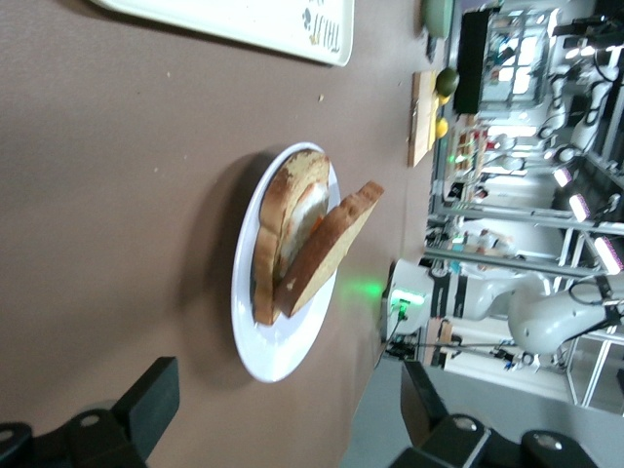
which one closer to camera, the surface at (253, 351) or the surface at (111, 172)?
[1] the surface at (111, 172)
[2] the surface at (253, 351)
1

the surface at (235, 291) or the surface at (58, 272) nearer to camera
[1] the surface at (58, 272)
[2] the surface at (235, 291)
1

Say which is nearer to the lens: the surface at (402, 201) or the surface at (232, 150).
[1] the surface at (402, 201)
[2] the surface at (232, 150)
2

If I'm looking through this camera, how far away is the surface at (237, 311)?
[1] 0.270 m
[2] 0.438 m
1

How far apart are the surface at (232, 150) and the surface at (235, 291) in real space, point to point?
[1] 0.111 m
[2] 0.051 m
1

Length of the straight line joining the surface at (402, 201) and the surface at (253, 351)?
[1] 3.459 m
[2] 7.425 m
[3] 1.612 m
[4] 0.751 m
4

